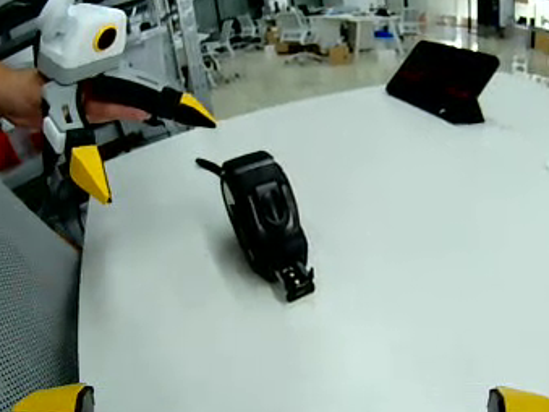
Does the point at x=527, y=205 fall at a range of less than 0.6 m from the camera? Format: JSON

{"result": true}

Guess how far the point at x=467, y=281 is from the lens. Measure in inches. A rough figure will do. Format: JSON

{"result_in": 9}

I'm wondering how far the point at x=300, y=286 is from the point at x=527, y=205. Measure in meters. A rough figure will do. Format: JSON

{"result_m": 0.25}

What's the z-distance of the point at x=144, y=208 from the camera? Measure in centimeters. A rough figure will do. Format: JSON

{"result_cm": 41}

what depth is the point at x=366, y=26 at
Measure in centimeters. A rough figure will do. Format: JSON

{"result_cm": 395}

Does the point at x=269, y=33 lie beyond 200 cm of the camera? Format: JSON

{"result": true}

